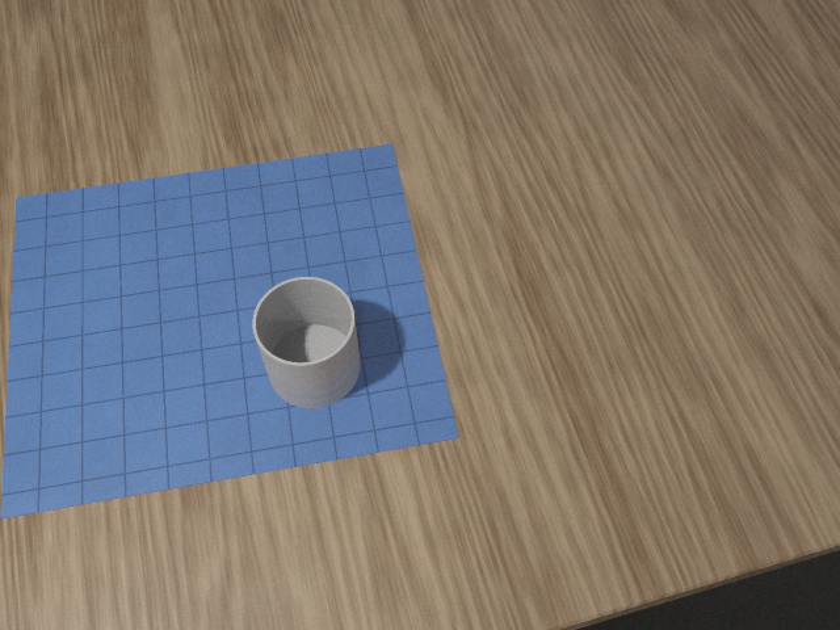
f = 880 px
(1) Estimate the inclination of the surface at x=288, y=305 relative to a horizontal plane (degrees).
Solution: 90
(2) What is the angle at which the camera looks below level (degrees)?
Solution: 60
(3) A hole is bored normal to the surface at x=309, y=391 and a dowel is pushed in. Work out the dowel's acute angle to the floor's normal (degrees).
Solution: 90
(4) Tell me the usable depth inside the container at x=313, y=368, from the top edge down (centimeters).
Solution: 6.9
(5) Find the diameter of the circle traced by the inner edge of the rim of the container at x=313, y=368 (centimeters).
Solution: 6.9
